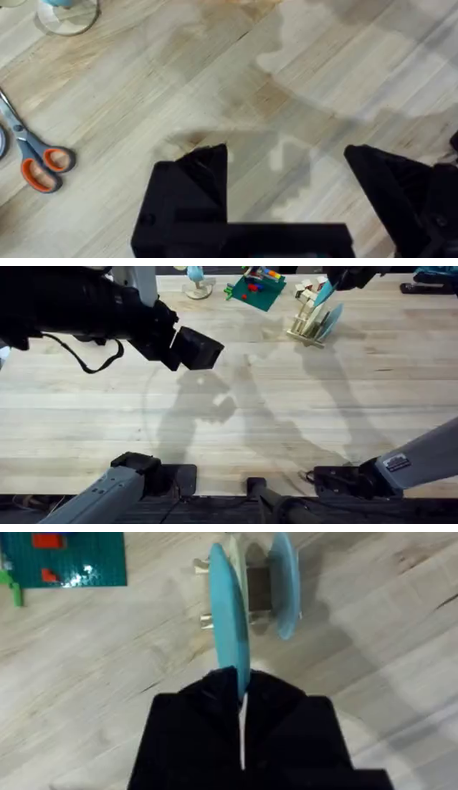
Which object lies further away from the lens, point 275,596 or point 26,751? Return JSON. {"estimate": "point 26,751"}
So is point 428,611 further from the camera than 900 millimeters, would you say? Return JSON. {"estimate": false}
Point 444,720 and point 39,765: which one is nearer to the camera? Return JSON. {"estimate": "point 444,720"}
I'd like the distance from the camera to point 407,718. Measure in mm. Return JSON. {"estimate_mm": 411}
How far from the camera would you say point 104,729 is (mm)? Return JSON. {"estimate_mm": 458}
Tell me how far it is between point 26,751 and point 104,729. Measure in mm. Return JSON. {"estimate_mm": 127}
